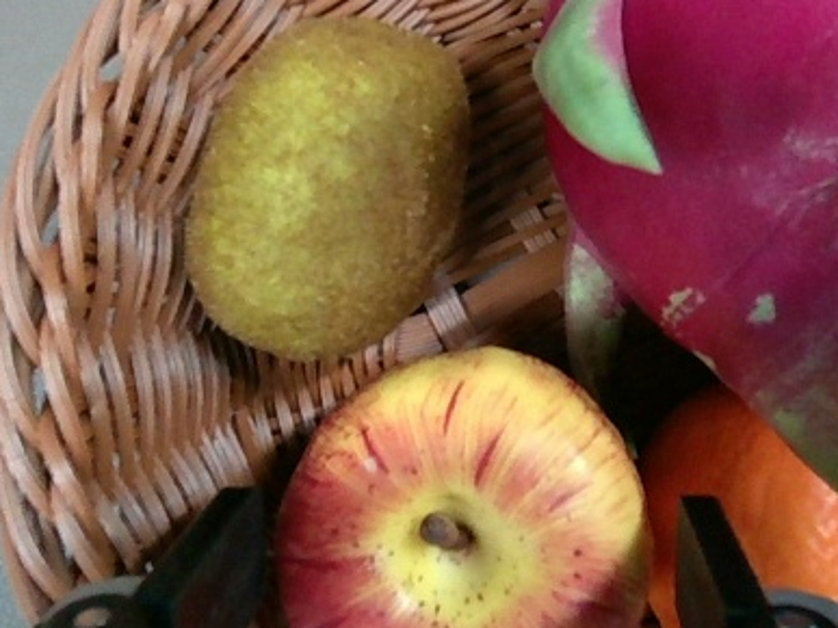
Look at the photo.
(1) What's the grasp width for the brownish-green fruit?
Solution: About 51 mm.
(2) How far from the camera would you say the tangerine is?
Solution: About 154 mm.
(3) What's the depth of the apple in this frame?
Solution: About 150 mm.
